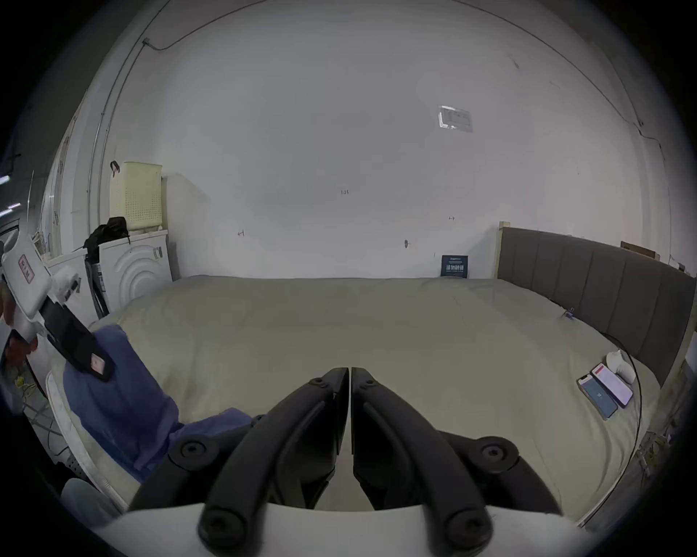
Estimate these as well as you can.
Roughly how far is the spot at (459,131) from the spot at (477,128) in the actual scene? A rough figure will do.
I get 6 in.
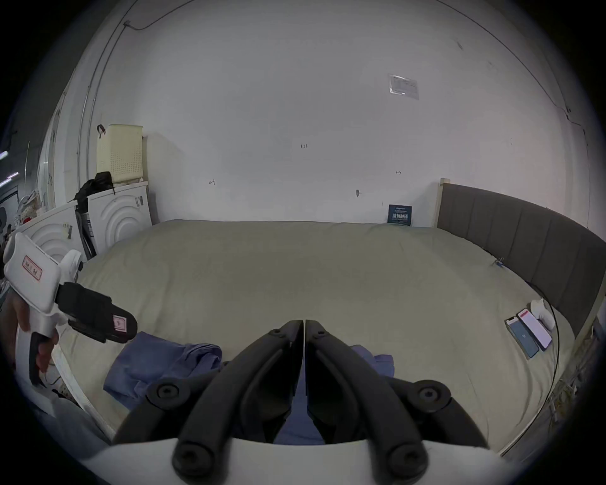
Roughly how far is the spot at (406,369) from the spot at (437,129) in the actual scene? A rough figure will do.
I get 54 in.
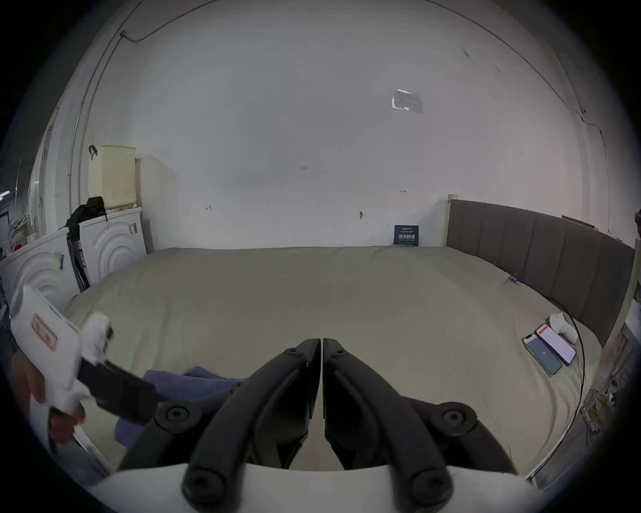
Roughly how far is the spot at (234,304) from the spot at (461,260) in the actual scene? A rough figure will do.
I get 37 in.
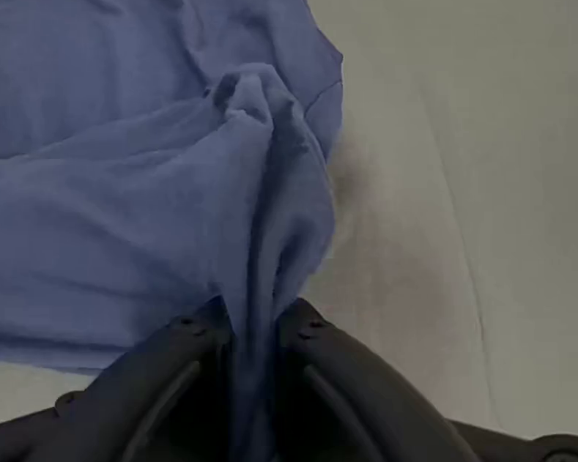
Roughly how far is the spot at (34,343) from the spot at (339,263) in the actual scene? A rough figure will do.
I get 5 in.
